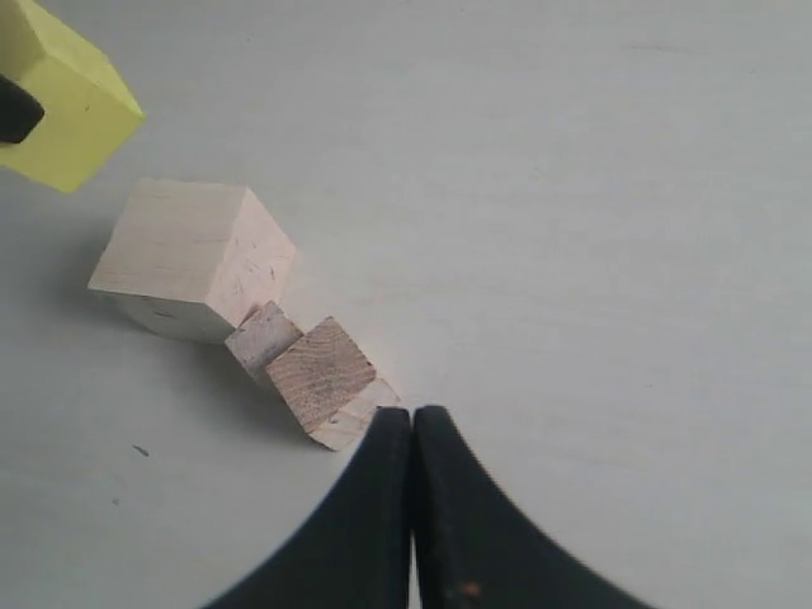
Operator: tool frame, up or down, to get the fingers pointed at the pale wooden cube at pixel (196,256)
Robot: Down
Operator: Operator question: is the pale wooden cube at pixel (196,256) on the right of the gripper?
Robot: Nope
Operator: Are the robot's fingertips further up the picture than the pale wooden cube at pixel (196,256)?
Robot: Nope
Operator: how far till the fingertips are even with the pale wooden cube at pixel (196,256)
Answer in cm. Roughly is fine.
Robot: Approximately 24 centimetres
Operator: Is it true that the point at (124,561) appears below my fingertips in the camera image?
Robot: Yep
